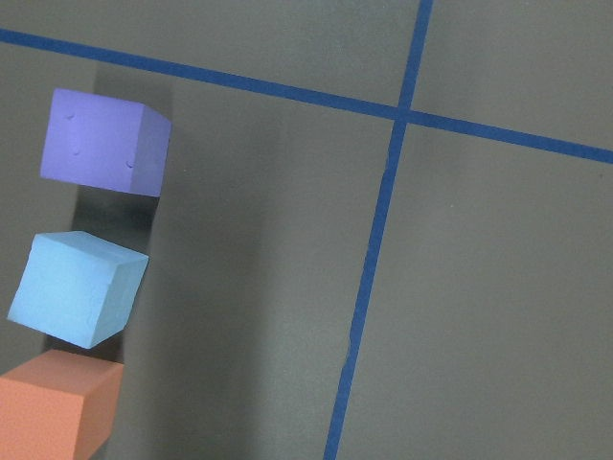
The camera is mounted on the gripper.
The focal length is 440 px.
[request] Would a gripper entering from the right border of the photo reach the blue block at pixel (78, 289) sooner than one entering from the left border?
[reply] no
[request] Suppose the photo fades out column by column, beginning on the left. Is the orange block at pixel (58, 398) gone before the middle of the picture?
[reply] yes
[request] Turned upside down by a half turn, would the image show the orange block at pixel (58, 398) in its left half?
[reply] no
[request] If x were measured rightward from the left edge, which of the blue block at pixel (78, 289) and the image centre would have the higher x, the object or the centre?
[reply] the centre
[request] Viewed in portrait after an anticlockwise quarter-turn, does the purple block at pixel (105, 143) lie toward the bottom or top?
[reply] bottom
